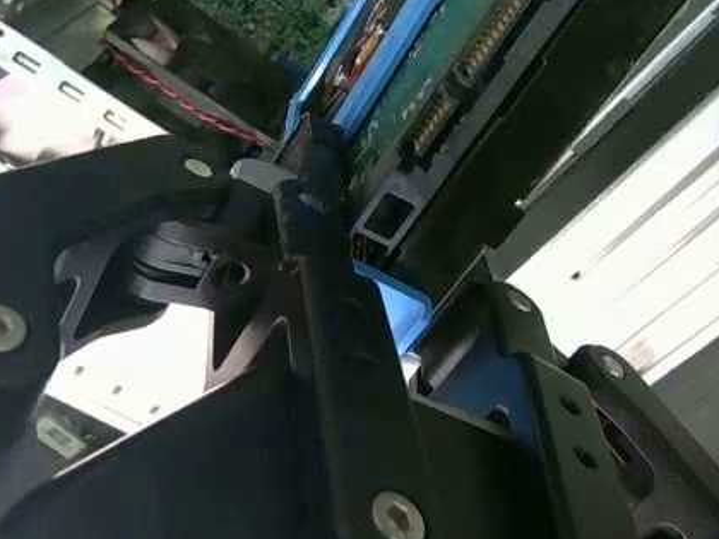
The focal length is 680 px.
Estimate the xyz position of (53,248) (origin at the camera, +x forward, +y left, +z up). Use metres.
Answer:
(0.082, 0.038, 0.003)

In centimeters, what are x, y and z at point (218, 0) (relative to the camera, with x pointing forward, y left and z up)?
(41.4, 8.9, 16.9)

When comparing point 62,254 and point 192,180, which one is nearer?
point 62,254

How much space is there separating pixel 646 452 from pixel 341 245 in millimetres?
59

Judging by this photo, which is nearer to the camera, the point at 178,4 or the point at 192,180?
the point at 192,180

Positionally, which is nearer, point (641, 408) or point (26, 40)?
point (641, 408)

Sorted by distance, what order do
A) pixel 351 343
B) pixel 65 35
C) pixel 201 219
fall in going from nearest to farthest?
pixel 351 343
pixel 201 219
pixel 65 35

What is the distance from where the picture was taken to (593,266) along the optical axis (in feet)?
1.80

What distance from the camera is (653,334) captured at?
0.58 metres

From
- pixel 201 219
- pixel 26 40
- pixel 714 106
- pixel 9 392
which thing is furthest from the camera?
pixel 714 106

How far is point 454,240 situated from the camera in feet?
0.43

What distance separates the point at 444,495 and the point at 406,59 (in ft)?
0.30

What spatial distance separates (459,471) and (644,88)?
247 millimetres

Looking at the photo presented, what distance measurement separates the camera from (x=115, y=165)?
3.99 inches

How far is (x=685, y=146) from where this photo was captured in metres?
0.48

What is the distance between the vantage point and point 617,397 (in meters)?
0.12

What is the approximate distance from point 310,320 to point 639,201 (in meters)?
0.48

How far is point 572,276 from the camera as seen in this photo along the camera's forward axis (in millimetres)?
557

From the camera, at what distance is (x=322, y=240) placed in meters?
0.11

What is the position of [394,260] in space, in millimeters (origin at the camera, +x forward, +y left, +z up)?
(134, -7, 2)

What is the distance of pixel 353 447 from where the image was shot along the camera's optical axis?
7.3 cm

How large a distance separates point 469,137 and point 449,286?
0.03 metres

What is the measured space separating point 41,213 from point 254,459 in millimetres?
42
